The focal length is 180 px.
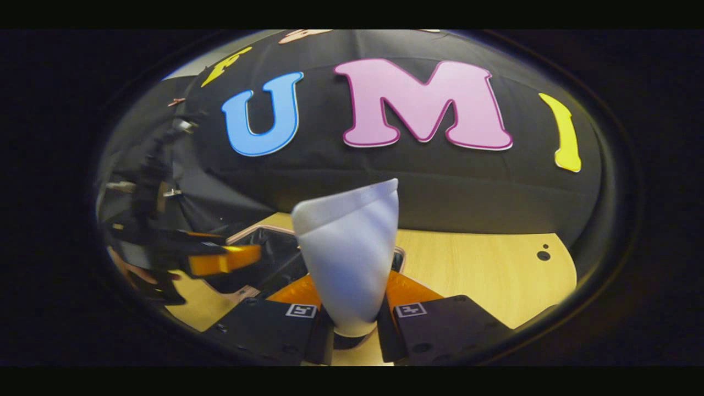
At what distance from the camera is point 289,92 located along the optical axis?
0.346 meters

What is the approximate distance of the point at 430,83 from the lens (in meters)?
0.261

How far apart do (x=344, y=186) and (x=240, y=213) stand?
1.327ft

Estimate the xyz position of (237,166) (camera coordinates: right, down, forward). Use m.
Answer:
(-0.372, -0.130, 0.467)

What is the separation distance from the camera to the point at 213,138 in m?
0.419

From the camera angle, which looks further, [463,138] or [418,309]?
[463,138]

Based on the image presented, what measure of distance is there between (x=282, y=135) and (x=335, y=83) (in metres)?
0.203

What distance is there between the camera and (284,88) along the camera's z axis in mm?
339

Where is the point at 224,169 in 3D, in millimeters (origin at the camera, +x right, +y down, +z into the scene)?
(-440, -127, 473)

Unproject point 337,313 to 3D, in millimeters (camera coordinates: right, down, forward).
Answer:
(-8, 61, 70)

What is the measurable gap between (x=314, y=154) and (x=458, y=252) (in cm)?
48.2

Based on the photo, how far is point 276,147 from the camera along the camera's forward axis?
1.386ft

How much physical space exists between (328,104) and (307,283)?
0.417 metres

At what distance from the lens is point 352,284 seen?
61mm

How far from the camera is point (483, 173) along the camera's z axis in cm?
32.2

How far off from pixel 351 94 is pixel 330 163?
8.13 inches

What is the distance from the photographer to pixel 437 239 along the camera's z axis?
0.445 metres

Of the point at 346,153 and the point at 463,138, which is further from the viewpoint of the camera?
the point at 346,153

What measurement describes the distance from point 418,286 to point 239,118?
0.604 metres

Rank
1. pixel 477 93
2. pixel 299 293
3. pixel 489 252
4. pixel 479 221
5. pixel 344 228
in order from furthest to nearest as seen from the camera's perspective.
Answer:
pixel 479 221
pixel 489 252
pixel 477 93
pixel 299 293
pixel 344 228

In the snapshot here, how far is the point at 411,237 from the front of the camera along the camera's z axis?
1.533 ft

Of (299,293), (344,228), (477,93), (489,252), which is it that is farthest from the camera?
(489,252)

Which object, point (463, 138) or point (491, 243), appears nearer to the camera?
point (463, 138)
